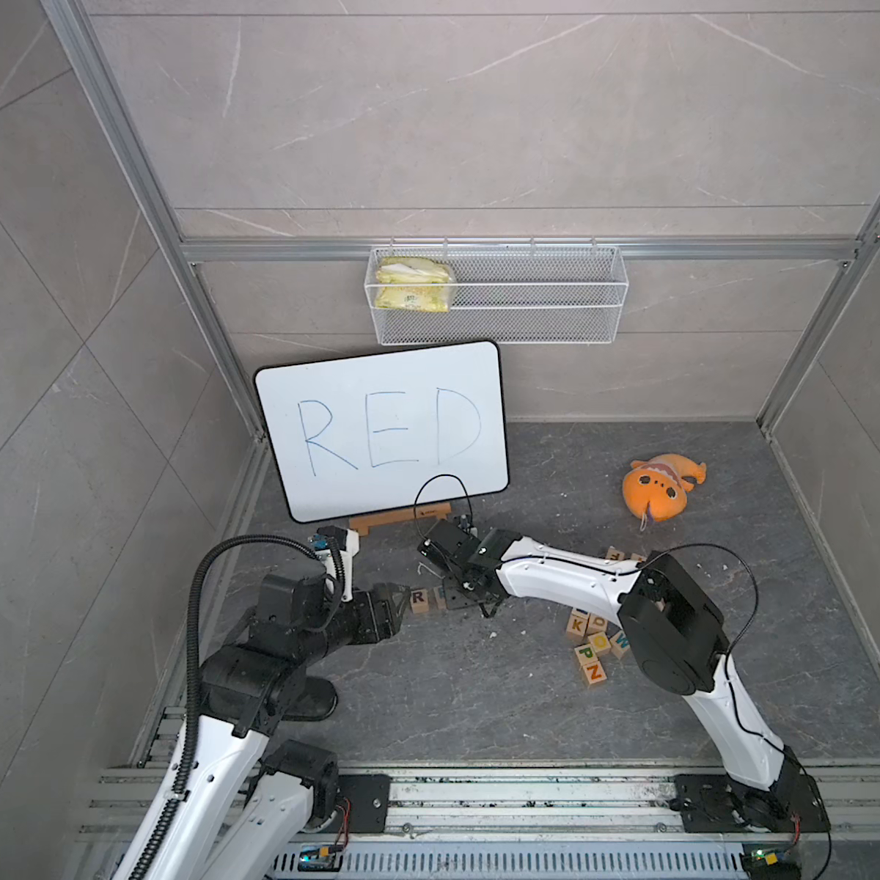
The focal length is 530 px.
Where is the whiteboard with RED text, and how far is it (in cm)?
(350, 435), 94.6 cm
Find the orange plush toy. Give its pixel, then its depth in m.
(657, 489), 1.009 m
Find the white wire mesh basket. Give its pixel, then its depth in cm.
(581, 303), 90.1 cm
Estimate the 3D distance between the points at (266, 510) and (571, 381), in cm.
70.4
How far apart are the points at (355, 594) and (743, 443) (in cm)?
95.3
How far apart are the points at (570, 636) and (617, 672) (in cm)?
9.4
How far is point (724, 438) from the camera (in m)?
1.213
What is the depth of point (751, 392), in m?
1.219
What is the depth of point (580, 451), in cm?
118.5
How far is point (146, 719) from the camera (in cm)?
87.8
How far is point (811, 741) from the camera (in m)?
0.806
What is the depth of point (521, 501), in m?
1.095
